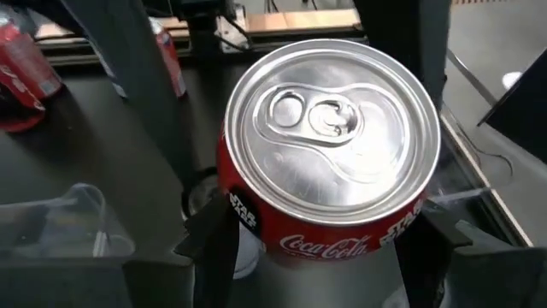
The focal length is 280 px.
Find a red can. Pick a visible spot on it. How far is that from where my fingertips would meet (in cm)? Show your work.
Where the fingertips would meet: at (304, 203), depth ≈ 10.9 cm
Red can: at (329, 149), depth ≈ 6.9 cm
Forward = object depth − fingertip depth = 6.9 − 10.9 = -4.0 cm
Right of the fingertips ≈ 0.2 cm
Down from the fingertips ≈ -2.0 cm
Total distance = √(forward² + right² + down²) = √((-4.0)² + 0.2² + (-2.0)²) = 4.5 cm
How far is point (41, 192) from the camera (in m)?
0.38
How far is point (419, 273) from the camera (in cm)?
7.2
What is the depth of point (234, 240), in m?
0.09
